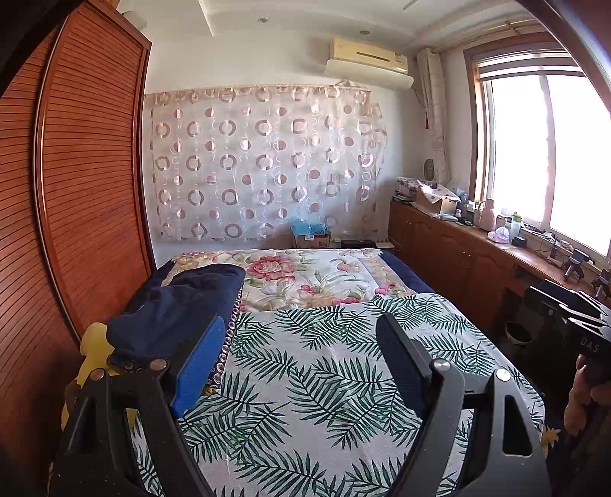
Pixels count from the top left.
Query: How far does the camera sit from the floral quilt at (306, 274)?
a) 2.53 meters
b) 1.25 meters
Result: b)
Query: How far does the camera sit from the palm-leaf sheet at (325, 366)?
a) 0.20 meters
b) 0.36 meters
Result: b)
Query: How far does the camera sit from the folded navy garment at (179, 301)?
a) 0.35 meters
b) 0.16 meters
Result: a)
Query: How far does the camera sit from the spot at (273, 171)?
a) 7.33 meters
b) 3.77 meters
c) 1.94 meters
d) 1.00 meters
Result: c)
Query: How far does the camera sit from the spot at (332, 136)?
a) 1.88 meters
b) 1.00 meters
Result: a)
